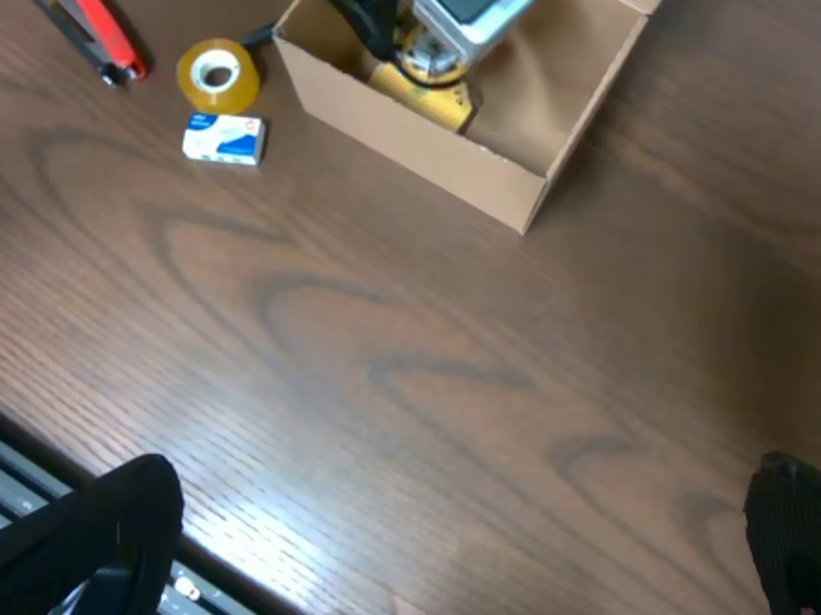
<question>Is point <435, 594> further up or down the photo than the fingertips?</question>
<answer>Down.</answer>
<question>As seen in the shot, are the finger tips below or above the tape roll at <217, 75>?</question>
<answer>Below.</answer>
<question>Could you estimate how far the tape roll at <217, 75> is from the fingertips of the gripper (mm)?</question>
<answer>438 mm.</answer>
